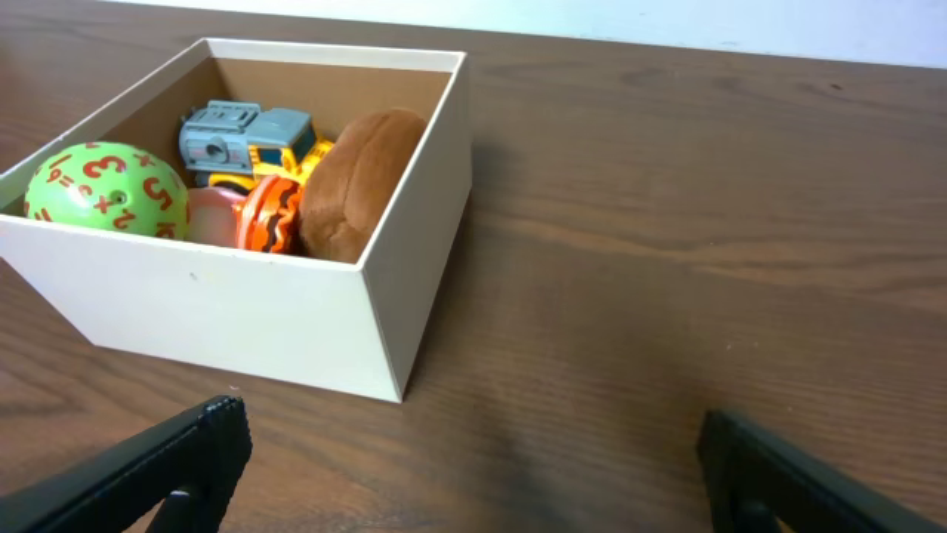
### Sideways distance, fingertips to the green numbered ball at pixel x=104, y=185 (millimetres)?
left 166 mm

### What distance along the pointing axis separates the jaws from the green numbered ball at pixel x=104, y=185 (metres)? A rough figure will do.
0.14 m

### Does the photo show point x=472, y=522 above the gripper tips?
no

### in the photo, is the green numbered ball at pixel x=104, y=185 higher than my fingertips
yes

